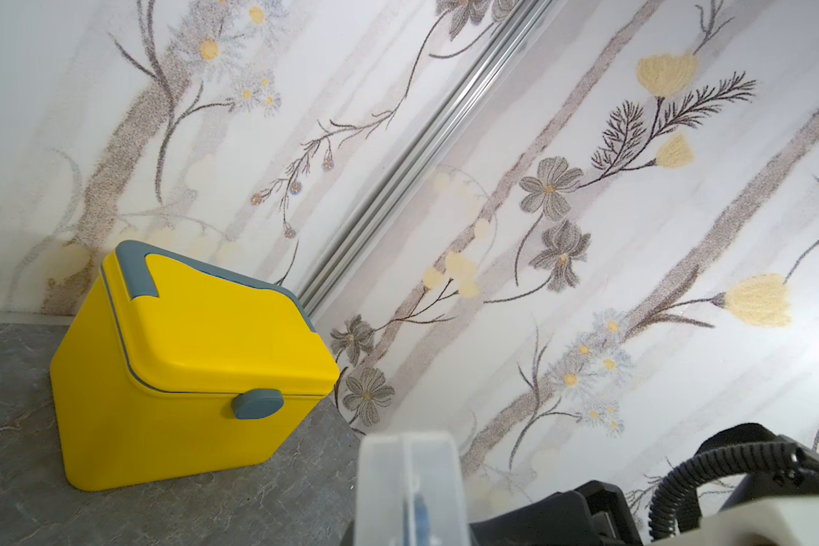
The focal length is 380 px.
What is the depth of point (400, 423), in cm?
69.1
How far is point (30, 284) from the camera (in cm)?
39.3
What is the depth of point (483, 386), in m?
0.642
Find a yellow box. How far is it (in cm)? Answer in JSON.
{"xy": [194, 368], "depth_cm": 28.3}
